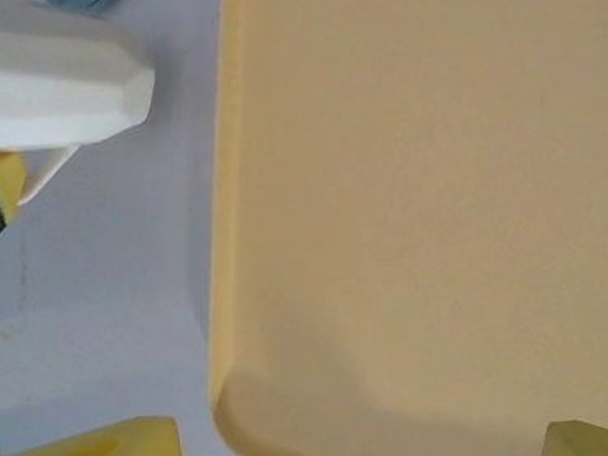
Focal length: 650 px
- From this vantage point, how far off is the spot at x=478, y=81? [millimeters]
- 297 millimeters.
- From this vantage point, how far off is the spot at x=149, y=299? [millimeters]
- 446 millimeters.
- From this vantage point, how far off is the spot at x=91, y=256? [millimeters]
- 484 millimeters.
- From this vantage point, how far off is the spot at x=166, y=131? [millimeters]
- 431 millimeters.
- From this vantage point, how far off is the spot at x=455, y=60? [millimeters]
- 304 millimeters.
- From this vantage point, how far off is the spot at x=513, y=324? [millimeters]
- 290 millimeters.
